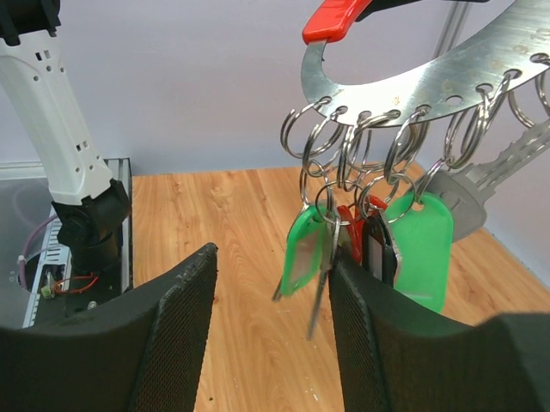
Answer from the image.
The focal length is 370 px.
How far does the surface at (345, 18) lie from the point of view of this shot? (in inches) It's 5.3 inches away.
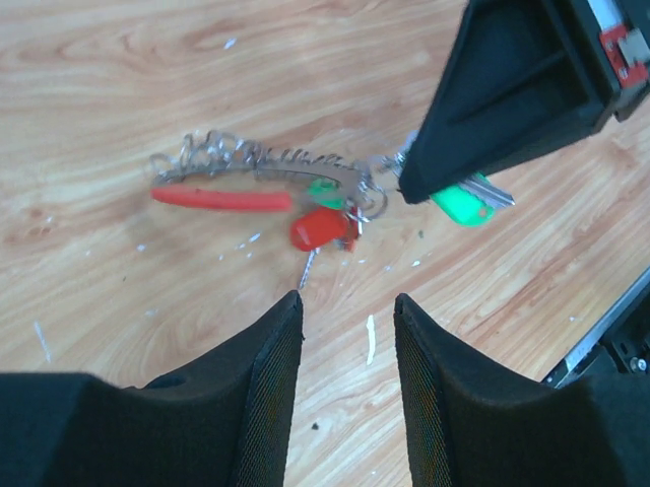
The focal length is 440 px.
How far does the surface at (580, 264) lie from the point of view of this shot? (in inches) It's 15.9 inches away.
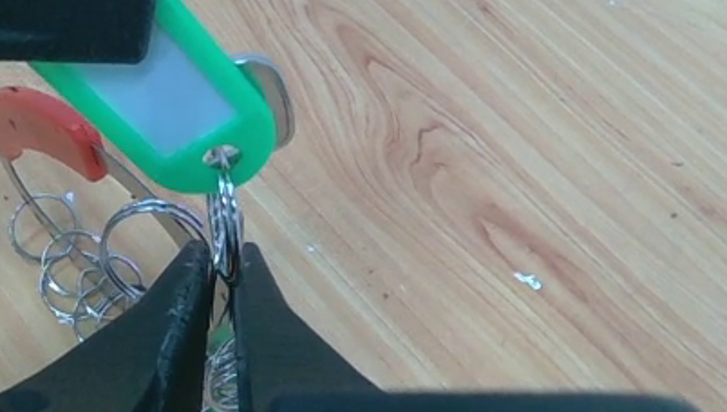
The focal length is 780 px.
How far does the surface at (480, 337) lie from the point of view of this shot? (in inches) It's 11.2 inches away.
